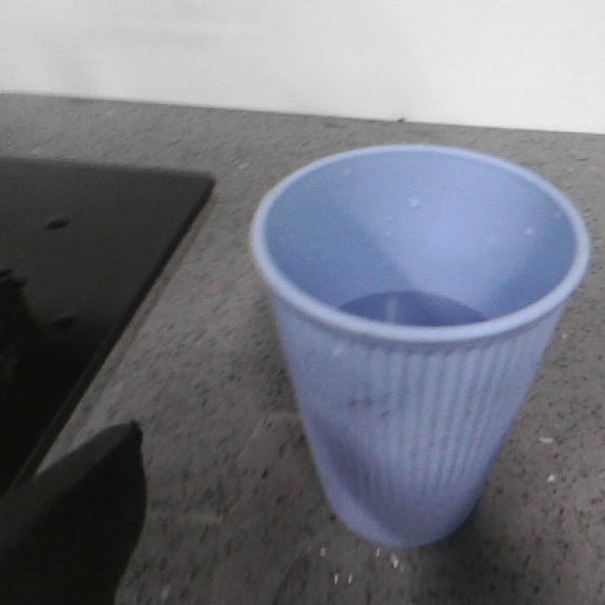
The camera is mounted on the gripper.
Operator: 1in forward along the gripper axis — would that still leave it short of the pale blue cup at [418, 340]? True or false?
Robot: False.
